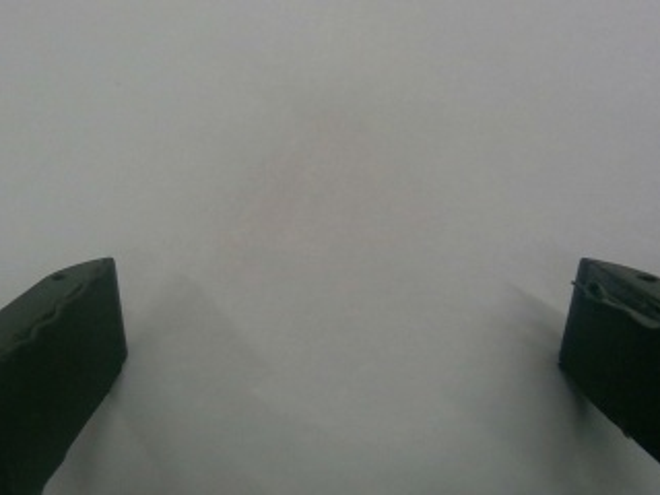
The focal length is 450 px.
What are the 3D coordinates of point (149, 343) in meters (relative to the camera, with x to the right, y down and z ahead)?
(-0.040, 0.021, 0.097)

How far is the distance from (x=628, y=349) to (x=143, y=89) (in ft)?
0.431

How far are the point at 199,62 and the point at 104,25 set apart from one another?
37mm

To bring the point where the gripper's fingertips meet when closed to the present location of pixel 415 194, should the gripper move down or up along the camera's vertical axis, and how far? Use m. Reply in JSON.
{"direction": "up", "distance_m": 0.020}

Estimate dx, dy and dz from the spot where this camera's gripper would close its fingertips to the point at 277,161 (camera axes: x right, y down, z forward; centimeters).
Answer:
(-1.6, -2.9, 0.6)

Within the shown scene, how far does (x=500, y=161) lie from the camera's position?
0.123 m

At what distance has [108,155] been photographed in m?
0.117

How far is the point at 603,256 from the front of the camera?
112 mm

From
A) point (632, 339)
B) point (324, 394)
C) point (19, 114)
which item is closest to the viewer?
point (632, 339)

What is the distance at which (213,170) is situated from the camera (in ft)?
0.382

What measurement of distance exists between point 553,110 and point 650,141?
0.087 ft

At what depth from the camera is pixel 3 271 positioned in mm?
100

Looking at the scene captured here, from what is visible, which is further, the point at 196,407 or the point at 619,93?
the point at 619,93

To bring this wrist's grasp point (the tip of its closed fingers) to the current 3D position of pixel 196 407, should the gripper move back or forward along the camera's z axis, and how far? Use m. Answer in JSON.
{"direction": "back", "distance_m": 0.021}

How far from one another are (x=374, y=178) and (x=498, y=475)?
72 millimetres

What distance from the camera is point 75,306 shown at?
69 mm

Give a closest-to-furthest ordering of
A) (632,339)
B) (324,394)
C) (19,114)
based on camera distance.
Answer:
(632,339) < (324,394) < (19,114)

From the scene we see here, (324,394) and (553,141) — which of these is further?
(553,141)

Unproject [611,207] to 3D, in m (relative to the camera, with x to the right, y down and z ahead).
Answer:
(0.072, -0.010, 0.118)

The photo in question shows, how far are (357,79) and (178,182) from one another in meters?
0.061

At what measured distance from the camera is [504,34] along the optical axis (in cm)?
14.7

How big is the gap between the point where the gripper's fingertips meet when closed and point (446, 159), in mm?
43

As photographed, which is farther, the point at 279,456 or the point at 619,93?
the point at 619,93

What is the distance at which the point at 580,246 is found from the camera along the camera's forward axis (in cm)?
11.3

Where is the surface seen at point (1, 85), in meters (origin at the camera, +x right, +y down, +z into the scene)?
(-0.098, -0.048, 0.126)

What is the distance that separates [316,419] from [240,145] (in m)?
0.073

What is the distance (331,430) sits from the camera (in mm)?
92
